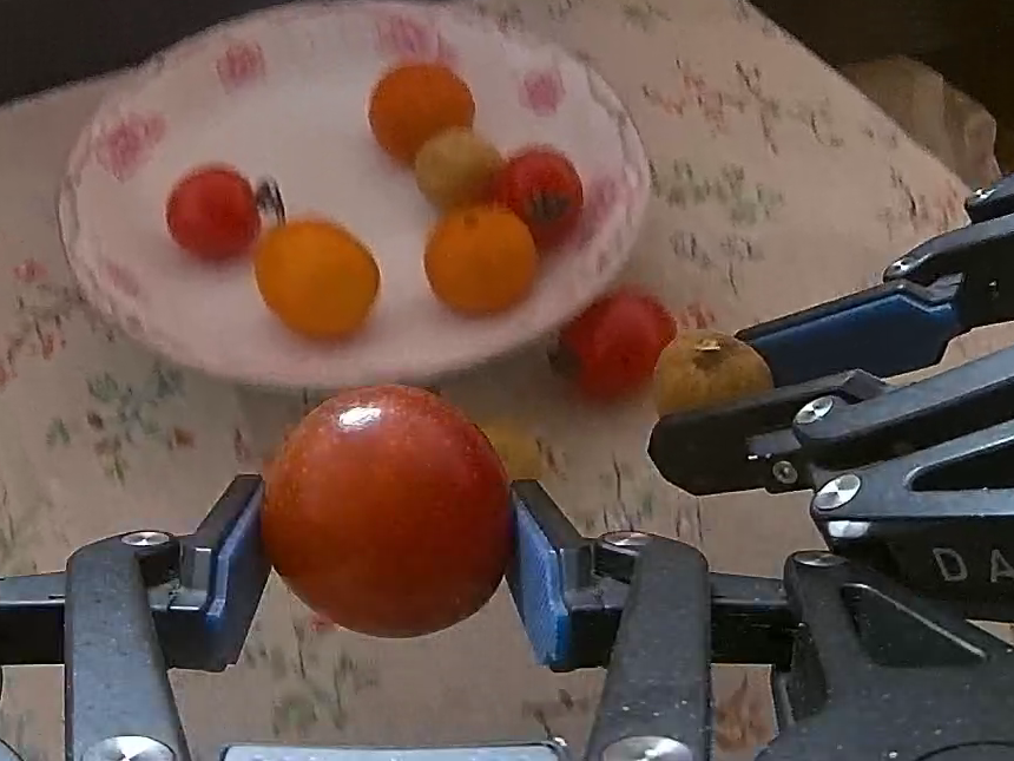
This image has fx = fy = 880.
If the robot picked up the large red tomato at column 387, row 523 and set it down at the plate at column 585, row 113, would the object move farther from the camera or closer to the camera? farther
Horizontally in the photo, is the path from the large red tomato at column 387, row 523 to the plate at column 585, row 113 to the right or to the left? right
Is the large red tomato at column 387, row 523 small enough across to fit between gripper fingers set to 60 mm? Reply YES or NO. YES
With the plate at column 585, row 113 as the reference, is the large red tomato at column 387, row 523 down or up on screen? down
